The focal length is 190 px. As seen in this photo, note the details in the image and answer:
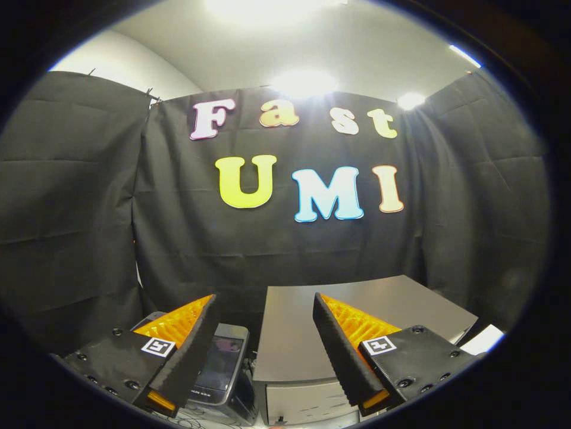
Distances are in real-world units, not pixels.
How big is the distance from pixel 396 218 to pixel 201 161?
1.14 metres

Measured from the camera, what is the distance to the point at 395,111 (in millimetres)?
1037

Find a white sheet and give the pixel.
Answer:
(483,339)

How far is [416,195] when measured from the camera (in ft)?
3.16

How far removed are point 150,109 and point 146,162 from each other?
51.6 centimetres

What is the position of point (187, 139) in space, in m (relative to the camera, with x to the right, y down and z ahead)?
(-0.555, -0.511, 0.951)

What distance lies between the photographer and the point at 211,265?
932 millimetres

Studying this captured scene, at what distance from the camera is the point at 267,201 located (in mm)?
1004

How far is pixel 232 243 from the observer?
3.165ft

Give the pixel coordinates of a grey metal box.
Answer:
(294, 334)

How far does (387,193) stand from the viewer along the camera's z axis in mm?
982

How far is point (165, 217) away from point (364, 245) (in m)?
1.07

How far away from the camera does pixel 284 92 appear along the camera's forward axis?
1037mm

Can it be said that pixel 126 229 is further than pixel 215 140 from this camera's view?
No

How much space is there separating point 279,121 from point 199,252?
0.94 metres

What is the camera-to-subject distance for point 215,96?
3.255 ft

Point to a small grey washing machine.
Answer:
(225, 366)

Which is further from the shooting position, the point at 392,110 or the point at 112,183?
the point at 392,110

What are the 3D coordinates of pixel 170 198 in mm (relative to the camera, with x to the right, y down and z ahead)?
(-603, -106, 899)
